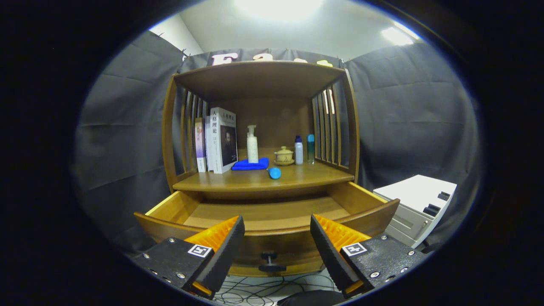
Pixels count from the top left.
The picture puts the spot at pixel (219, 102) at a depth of 23.8 inches.
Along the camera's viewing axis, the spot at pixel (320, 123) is 22.4 inches out.
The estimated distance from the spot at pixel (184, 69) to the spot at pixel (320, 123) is 54.9 inches.
